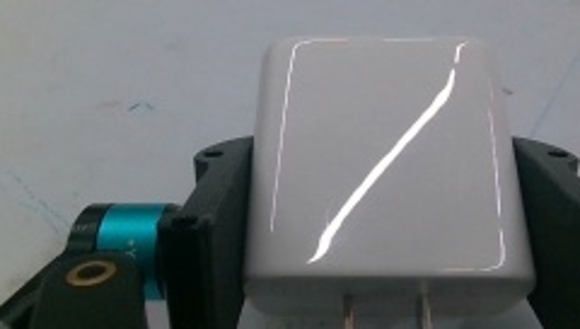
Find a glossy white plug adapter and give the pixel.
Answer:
(380, 175)

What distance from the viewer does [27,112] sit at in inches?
5.94

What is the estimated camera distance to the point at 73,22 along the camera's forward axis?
0.547 ft

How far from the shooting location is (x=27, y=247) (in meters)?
0.129

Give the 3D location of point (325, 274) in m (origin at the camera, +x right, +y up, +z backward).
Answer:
(0.006, -0.017, -0.080)

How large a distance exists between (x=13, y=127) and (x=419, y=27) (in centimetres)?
11.5

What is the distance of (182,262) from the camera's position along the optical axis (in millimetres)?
71

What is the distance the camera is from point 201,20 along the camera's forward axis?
0.522 feet

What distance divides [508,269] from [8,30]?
0.530ft

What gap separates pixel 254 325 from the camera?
0.110 metres

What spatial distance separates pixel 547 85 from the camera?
13.0 cm

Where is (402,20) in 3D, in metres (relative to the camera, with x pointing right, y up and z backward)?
(0.032, 0.041, -0.148)

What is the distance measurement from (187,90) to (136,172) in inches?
1.06

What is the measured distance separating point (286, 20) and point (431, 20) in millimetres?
42

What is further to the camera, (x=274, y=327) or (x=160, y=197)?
(x=160, y=197)

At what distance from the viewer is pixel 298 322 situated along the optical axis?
0.109 m

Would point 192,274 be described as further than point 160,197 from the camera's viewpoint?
No

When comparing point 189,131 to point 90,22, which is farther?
point 90,22
